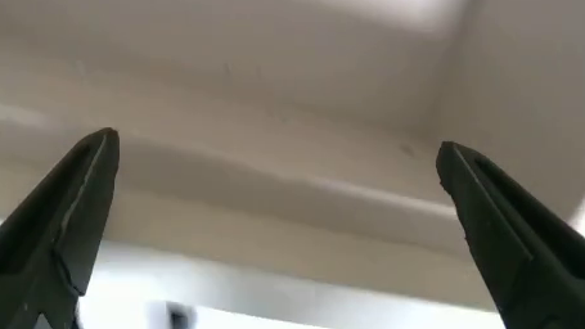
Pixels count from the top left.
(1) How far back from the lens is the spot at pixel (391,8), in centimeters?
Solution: 24.9 cm
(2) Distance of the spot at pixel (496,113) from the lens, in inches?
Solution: 8.4 in
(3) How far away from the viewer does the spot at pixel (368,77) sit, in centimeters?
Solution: 26.3 cm
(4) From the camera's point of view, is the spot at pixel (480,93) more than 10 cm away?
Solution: yep
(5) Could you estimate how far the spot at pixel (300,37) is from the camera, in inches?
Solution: 9.8 in
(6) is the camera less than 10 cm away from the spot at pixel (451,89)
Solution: nope
